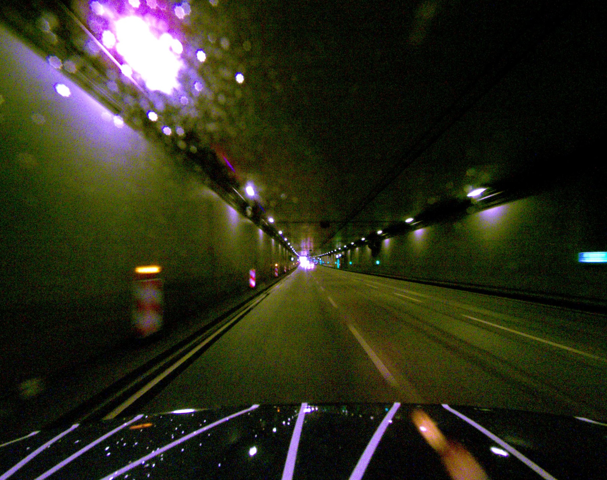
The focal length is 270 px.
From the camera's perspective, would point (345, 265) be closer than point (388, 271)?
No

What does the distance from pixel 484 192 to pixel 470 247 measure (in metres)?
3.57

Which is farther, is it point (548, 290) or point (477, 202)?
point (477, 202)

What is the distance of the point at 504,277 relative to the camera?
12.3m

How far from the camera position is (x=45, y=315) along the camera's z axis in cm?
350

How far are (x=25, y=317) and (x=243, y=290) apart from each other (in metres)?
11.4

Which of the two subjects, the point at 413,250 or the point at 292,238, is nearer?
the point at 413,250

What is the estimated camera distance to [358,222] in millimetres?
22987

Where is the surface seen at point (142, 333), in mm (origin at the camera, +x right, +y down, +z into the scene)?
(-3020, 1754, 5025)

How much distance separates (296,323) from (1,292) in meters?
5.85

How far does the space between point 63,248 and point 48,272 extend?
406 millimetres

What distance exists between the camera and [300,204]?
16115 mm

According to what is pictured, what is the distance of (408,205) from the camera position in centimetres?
1626

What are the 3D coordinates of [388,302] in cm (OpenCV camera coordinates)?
(361, 266, 1140)

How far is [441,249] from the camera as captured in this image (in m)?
18.3

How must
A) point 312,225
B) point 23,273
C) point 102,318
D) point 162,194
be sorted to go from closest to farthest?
1. point 23,273
2. point 102,318
3. point 162,194
4. point 312,225

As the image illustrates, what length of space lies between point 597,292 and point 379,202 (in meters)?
9.54

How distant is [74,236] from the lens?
4.05 m

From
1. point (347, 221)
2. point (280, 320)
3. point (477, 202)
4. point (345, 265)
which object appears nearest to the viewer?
point (280, 320)

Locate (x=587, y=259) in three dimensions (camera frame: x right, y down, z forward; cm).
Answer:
(918, 64, 875)

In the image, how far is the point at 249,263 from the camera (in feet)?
54.0

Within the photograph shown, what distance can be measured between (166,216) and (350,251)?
50.7 metres

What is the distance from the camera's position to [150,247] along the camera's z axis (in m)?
6.01
